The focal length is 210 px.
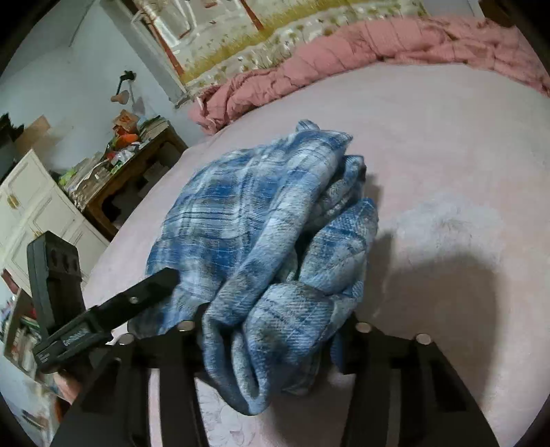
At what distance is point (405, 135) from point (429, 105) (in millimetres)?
120

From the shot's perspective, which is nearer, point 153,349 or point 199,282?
point 153,349

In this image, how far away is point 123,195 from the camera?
1384mm

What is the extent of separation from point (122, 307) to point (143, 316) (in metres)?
0.023

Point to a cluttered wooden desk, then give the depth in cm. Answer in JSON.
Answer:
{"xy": [113, 171], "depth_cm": 107.1}

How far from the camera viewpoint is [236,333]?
0.085 meters

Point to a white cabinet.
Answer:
(37, 206)

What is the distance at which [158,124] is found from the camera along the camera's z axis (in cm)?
130.6

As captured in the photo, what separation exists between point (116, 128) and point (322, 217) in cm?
191.6

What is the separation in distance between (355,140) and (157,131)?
5.171 ft

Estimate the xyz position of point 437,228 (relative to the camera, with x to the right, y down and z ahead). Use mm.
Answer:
(107, -2, 108)

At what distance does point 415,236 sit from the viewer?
11.6 centimetres

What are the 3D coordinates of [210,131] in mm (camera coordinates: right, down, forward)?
(-316, -495, 932)

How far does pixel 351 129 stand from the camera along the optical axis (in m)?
0.270

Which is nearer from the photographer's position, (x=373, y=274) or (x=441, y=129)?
(x=373, y=274)

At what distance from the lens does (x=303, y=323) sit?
0.079 m

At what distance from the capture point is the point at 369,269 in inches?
4.79

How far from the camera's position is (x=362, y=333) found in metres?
0.076

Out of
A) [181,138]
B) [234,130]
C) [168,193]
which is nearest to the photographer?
[168,193]

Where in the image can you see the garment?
(248,206)
